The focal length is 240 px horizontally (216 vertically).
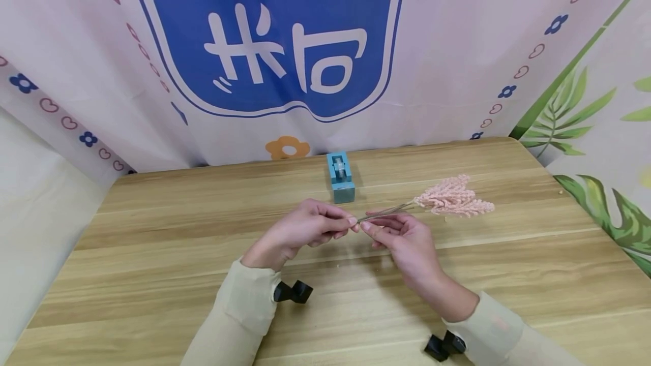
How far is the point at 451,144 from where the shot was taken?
62.3 centimetres

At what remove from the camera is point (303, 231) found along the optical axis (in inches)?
12.33

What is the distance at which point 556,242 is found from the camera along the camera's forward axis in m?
0.449

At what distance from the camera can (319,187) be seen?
551 mm

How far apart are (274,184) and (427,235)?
1.150 feet

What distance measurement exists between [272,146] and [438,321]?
0.491 metres

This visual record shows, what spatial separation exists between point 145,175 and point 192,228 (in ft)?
0.799

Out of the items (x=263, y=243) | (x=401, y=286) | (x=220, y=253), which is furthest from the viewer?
(x=220, y=253)

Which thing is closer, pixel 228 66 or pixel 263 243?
pixel 263 243

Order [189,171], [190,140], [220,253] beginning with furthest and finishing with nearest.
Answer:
1. [189,171]
2. [190,140]
3. [220,253]

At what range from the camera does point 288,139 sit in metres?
0.562

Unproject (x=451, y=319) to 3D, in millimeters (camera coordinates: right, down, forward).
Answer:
(150, 192, 312)

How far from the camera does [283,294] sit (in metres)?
0.308

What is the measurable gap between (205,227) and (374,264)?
0.337 metres

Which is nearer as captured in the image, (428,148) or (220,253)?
(220,253)

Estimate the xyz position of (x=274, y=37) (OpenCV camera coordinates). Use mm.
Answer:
(-92, -254, 383)

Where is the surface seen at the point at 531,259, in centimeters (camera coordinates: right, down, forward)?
(34.7, 14.8, 42.7)

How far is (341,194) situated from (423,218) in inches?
6.79

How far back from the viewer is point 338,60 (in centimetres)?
39.9

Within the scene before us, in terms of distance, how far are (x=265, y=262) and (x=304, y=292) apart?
0.247 ft

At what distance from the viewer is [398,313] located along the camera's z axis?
38.0cm

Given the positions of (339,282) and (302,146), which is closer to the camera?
(339,282)

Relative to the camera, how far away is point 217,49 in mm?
371
